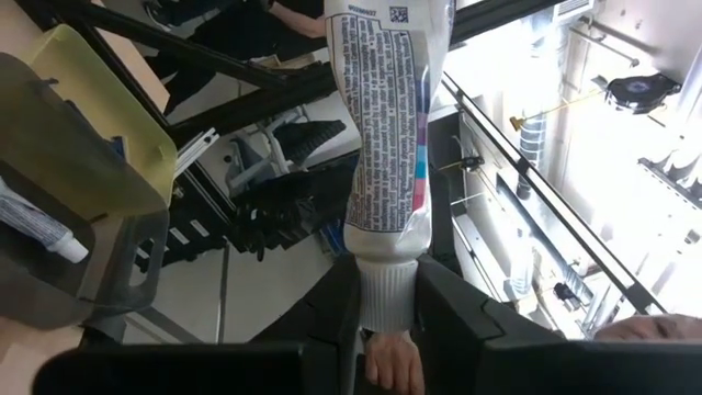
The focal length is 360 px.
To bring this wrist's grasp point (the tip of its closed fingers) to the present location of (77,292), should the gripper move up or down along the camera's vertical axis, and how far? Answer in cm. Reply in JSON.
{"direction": "down", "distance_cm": 6.9}

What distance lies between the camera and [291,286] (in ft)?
12.206

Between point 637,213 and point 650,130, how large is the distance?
0.579 metres

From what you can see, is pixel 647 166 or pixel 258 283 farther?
pixel 258 283

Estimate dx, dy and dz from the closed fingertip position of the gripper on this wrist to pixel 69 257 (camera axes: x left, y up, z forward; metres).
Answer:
(0.270, -0.032, 0.212)

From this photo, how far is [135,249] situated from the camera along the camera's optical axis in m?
0.371

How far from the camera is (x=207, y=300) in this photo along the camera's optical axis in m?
2.200

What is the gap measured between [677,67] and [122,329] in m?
2.824

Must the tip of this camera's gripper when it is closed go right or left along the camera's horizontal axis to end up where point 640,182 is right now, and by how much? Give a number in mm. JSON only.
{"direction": "right", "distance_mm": 1920}

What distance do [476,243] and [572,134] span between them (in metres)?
1.965

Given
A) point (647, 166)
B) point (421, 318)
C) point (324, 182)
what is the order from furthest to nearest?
1. point (647, 166)
2. point (324, 182)
3. point (421, 318)

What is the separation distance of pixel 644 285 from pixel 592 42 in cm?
171.7

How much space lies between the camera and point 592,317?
3.113 meters

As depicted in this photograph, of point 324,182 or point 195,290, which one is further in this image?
point 195,290

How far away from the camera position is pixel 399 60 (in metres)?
0.084

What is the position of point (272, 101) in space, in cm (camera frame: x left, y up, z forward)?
(12.0, 14.8, 52.7)

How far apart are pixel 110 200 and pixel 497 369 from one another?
426 mm

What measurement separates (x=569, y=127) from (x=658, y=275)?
4.315 ft

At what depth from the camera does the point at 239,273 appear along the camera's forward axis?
8.893 feet

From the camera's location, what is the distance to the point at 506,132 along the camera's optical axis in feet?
11.204

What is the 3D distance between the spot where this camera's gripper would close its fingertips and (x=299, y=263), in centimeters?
433.0

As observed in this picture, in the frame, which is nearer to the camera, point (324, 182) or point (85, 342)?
point (85, 342)

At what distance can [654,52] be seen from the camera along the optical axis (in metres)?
2.136

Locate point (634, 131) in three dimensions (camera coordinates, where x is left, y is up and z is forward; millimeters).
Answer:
(-1876, 466, 2343)

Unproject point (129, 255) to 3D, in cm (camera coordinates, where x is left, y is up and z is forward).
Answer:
(23.4, -5.7, 36.9)

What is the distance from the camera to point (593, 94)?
8.624 ft

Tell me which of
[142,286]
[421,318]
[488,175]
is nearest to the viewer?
[421,318]
